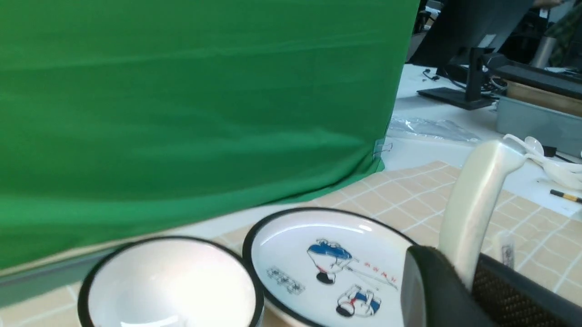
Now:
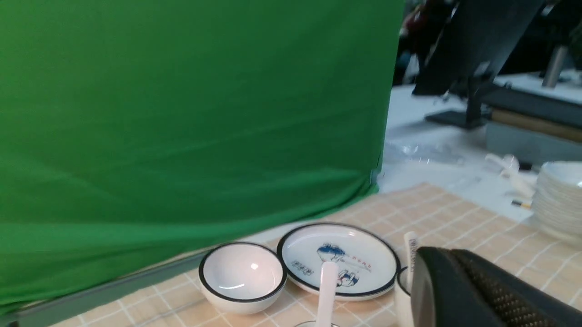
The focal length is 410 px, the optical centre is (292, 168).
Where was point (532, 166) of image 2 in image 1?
[556, 152]
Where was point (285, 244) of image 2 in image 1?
[257, 239]
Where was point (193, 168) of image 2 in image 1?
[94, 93]
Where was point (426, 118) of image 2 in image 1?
[420, 94]
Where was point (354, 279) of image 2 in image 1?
[374, 304]
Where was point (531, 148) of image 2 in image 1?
[551, 131]
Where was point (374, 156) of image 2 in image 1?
[383, 118]
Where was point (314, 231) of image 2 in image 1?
[301, 220]
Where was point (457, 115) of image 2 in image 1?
[452, 93]
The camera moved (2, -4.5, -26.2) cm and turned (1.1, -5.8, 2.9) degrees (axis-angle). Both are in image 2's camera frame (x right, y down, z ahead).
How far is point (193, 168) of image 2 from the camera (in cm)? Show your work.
Same point in image 1: (94, 93)
Lens distortion: small
Corrected for the turn = (94, 93) rotated by (-1.1, 5.8, -2.9) degrees = (140, 113)
Shift in y = 113 - 168 = -55 px
Pixels from centre = 113 - 168 = -55 px
Depth = (focal length × move down - pixels from centre × move ahead) / shift = (410 × (-4.5) - (-55) × (-26.2)) / (-55) = (-1845 - 1441) / (-55) = -3286 / (-55) = 59.7 cm
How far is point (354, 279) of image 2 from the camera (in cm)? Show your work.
Same point in image 1: (374, 304)
Lens distortion: small
Corrected for the turn = (374, 304) rotated by (-1.1, 5.8, -2.9) degrees = (426, 311)
Shift in x = 426 - 354 = 72 px
Pixels from centre = 426 - 292 = 134 px
Depth = (focal length × move right - pixels from centre × move ahead) / shift = (410 × 2 - 134 × (-26.2)) / 72 = (820 - (-3510.8)) / 72 = 4330.8 / 72 = 60.2 cm
